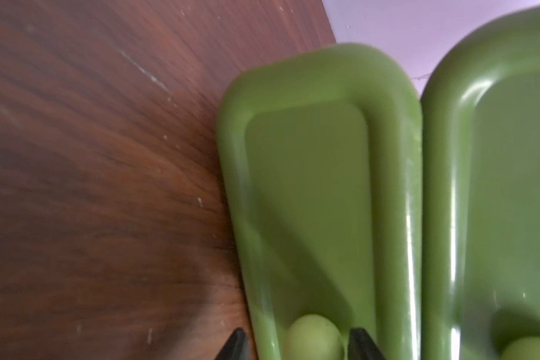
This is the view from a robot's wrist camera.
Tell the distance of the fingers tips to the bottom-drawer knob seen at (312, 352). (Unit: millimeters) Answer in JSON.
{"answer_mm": 9}
